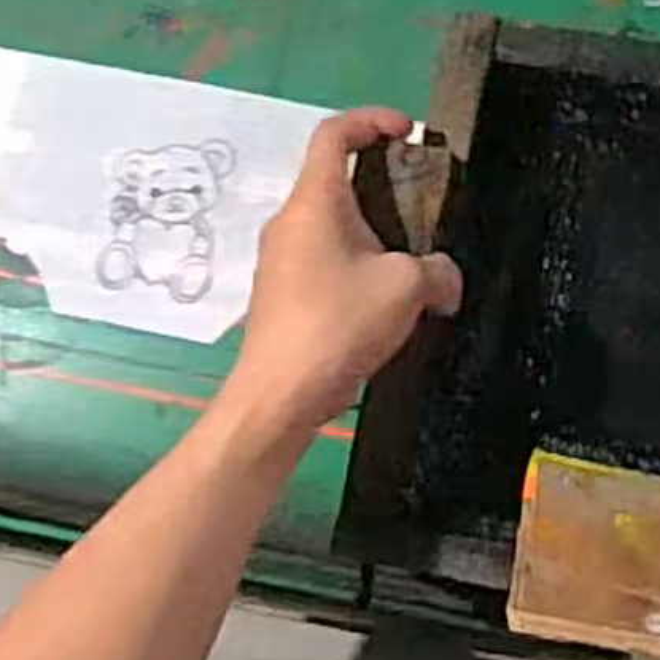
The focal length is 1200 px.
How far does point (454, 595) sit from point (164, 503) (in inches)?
7.18

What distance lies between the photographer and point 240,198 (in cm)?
65.6

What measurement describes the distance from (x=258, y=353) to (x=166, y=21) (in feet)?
0.89

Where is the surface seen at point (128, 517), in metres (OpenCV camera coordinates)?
(-0.073, 0.068, 0.464)

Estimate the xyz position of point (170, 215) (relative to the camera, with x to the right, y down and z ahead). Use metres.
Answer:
(-0.085, -0.063, 0.662)

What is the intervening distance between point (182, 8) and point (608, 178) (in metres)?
0.26

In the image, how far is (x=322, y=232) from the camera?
0.50 m

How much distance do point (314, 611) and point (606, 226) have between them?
0.762 feet

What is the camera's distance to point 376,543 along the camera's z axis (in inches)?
22.85

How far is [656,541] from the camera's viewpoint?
52.3 centimetres

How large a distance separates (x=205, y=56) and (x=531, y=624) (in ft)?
1.17

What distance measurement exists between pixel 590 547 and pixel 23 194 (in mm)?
359

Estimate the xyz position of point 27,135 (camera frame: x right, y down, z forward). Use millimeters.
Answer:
(-165, -108, 680)

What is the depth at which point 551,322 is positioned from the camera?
59.2cm

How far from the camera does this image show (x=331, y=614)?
0.59 meters

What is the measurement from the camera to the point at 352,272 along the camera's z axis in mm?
497

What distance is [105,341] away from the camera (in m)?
0.65

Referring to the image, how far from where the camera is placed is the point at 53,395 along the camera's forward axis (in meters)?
0.65
